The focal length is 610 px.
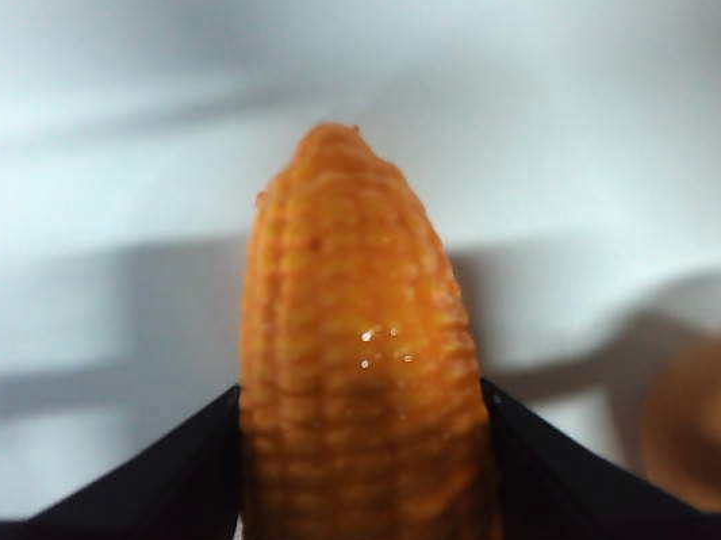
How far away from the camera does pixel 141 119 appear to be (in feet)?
0.47

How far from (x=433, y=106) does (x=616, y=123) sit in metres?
0.05

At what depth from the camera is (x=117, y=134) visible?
14.4cm

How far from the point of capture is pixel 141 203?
5.73 inches

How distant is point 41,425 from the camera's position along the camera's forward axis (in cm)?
14.5

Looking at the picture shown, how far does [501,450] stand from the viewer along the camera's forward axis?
0.360 feet

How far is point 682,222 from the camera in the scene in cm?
15.5

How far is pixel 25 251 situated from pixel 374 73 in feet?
0.30

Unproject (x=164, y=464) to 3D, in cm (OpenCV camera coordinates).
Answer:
(-3.0, 3.0, 9.3)

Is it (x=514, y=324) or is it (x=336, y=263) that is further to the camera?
(x=514, y=324)

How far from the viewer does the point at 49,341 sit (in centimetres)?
14.4

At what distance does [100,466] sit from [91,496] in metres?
0.07

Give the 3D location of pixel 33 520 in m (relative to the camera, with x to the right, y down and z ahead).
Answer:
(-0.041, 0.031, 0.077)

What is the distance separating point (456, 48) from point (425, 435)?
0.315ft

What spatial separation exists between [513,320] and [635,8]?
0.268ft

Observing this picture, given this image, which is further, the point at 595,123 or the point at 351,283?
the point at 595,123

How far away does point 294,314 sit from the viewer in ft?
0.33

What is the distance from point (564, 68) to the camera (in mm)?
152

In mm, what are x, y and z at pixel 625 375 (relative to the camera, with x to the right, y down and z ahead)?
(67, 27, 156)

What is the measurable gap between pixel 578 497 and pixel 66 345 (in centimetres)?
11.7
